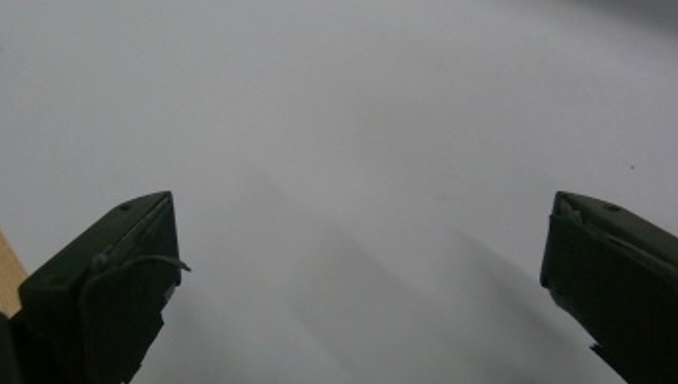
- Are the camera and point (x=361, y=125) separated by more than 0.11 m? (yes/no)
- yes
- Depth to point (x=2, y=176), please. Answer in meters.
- about 0.167 m
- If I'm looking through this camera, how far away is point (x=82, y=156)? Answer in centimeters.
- about 16.5 cm
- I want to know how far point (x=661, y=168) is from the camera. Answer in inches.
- about 5.0 in
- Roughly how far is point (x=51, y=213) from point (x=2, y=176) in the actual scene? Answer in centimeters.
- about 3.5 cm
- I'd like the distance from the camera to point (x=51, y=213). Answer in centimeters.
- about 15.5 cm
